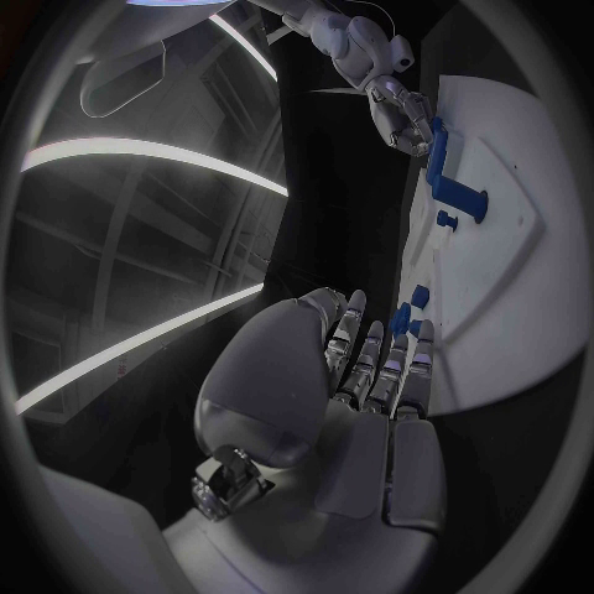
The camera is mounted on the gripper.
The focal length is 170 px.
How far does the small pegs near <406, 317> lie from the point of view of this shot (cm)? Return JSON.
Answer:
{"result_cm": 20.1}
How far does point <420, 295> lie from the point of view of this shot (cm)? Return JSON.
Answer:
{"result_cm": 14.4}
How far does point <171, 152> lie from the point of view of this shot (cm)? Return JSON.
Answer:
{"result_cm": 92.0}
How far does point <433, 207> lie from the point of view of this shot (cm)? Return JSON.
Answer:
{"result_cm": 16.5}
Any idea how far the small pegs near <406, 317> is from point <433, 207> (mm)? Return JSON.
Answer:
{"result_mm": 126}
